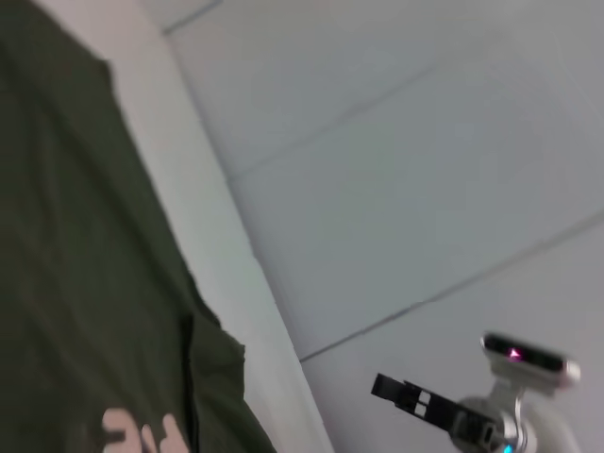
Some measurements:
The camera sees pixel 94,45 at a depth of 72.0 cm.
